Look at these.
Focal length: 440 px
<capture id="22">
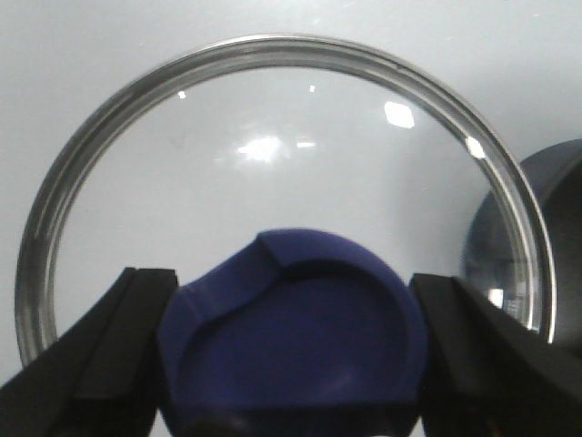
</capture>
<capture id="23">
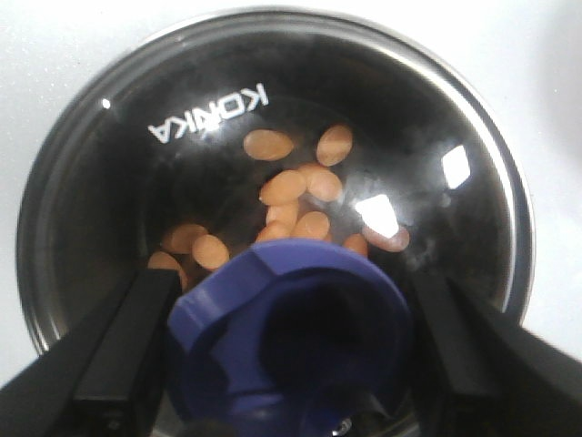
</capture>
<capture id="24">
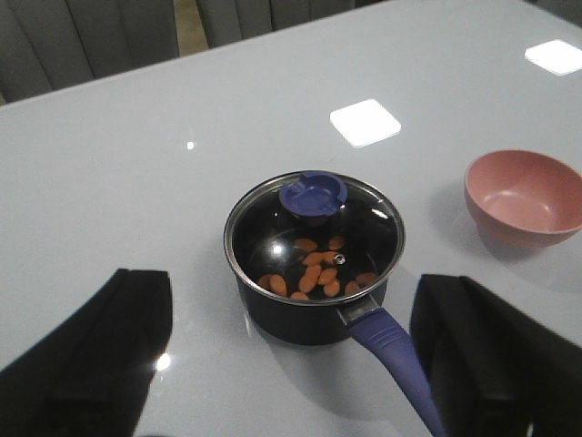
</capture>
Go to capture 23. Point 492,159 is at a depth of 8.4 inches.
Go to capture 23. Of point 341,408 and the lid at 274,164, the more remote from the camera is the lid at 274,164.
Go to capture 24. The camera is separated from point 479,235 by 20.5 inches.
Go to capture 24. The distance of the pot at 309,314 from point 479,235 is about 9.9 inches.
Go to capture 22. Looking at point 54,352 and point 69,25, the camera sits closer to point 54,352.
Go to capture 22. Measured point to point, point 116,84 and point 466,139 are 9.2 inches apart.
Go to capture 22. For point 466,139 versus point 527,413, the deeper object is point 466,139.
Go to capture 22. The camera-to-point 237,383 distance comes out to 3.3 inches.
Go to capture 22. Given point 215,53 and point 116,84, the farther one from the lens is point 116,84.
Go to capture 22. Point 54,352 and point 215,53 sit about 4.4 inches from each other.
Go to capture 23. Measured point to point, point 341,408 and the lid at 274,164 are 6.5 inches apart.
